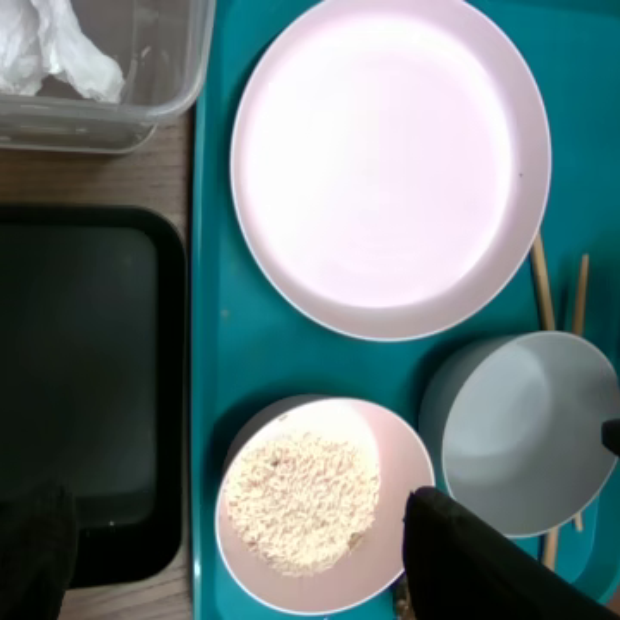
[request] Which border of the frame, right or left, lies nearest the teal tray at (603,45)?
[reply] right
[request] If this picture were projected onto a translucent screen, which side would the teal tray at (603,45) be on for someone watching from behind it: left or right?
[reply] left
